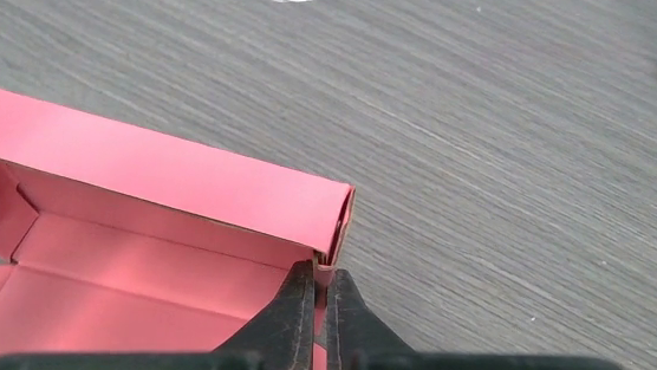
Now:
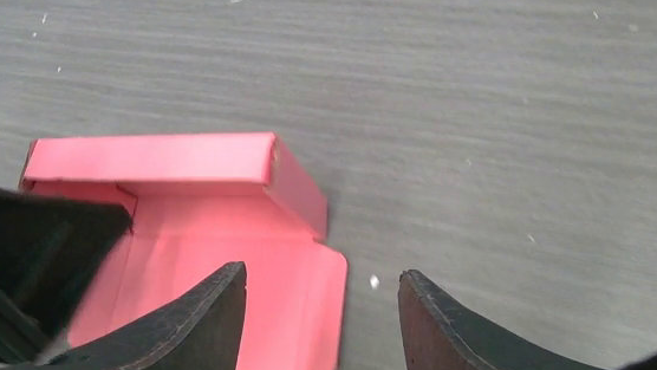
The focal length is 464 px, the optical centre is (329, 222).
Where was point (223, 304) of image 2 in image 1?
on the gripper
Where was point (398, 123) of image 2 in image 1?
[455, 237]
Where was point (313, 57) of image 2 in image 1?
[364, 111]
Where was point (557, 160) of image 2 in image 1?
[632, 351]
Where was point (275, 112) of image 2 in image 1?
[300, 164]
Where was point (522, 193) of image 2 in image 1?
out of view
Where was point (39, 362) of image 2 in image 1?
moved
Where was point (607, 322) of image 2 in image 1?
out of view
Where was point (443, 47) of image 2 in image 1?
[520, 162]
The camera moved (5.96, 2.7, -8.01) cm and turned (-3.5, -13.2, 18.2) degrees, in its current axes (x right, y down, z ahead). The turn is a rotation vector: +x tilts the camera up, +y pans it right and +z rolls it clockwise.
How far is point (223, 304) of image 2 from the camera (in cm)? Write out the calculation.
In image 1: it moves with the camera, so can't triangulate
Depth by eye: about 12.1 cm
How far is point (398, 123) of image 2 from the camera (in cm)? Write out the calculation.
In image 1: (455, 237)
Lens distortion: small
Without the rotation = (455, 237) rotated by (3.5, 13.2, -18.2) degrees = (572, 147)
Disparity in x = 572 - 398 = 174 px
Pixels from centre = 572 - 329 = 243 px
Depth = (focal length * move right - pixels from centre * move ahead) / disparity = (464 * 5.96 - 243 * (-8.01)) / 174 = (2765.44 - (-1946.43)) / 174 = 4711.87 / 174 = 27.1 cm
